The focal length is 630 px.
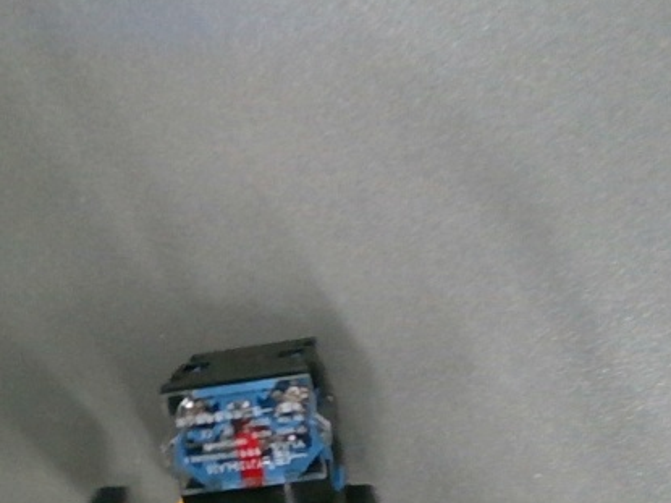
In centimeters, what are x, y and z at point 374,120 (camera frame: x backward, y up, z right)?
(-14.5, 2.9, 0.8)

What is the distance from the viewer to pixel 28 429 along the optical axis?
15.7 cm

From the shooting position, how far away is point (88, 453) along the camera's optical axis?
0.16 metres

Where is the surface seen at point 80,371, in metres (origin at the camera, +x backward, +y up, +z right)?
(-0.154, -0.031, -0.066)

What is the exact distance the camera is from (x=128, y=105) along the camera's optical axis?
0.14m

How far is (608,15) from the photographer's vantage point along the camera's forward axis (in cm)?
14.1

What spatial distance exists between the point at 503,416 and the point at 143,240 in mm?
98

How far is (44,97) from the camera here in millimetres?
145

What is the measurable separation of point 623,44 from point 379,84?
0.169 ft

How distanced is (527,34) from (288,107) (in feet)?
0.17

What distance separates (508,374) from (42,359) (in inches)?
4.61

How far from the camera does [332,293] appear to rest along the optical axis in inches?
5.93

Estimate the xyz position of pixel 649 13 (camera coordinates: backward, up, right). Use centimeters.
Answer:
(-14.1, 4.9, 6.5)

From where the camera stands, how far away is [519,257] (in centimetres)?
14.9

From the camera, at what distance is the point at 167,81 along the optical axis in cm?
14.4

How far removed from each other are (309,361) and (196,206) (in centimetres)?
4.5

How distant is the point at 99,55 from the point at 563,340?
0.416ft

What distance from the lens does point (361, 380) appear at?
15.4 cm
